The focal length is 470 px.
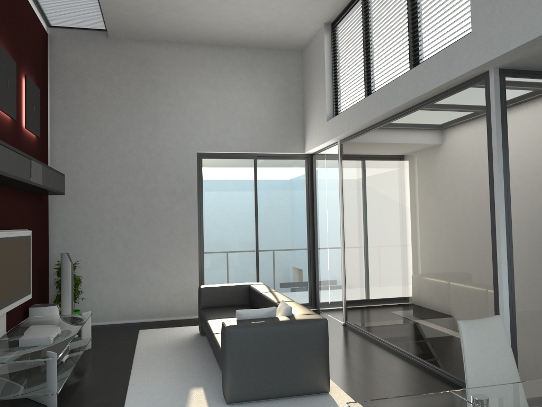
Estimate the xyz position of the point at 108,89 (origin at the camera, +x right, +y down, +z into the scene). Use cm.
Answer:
(-257, -180, 743)

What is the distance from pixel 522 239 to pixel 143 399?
3.43 m

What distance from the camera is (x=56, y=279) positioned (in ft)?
23.4

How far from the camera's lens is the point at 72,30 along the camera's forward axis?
24.1 feet

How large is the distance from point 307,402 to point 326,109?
442cm

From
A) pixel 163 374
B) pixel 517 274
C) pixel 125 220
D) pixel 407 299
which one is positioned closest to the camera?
pixel 517 274

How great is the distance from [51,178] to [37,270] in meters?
1.39

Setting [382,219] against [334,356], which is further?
[382,219]

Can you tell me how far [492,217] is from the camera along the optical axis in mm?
3783

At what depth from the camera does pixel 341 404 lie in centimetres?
384

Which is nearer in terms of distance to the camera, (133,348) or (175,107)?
(133,348)

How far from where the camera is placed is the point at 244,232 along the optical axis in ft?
26.0

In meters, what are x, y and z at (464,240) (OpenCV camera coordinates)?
(1.71, 0.32, 4.14)

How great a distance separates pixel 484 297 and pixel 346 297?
2996mm

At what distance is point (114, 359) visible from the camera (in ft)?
17.5

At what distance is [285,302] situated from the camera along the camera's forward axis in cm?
447

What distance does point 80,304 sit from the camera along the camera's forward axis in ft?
23.6

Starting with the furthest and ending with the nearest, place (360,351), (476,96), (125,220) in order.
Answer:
(125,220), (360,351), (476,96)

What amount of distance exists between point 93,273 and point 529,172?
6.09 m

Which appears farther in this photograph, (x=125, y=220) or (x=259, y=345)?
(x=125, y=220)

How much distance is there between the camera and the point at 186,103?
7704 mm

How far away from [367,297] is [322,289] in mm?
1771

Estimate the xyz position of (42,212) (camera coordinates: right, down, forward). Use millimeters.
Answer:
(-3300, 126, 6782)
